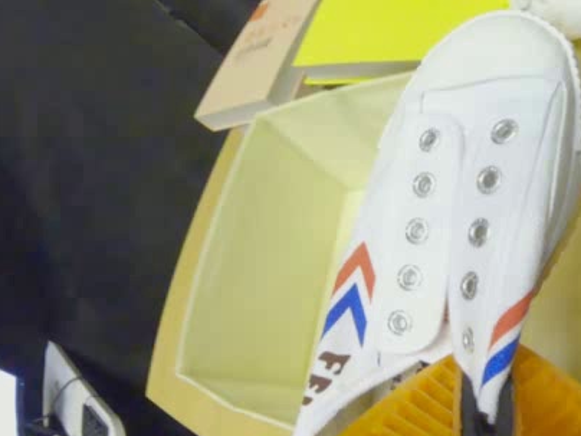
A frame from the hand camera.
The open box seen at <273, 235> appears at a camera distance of 0.447 m.
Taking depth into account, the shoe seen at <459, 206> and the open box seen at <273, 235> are 0.326 m apart.
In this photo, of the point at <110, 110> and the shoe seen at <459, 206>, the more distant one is the point at <110, 110>.
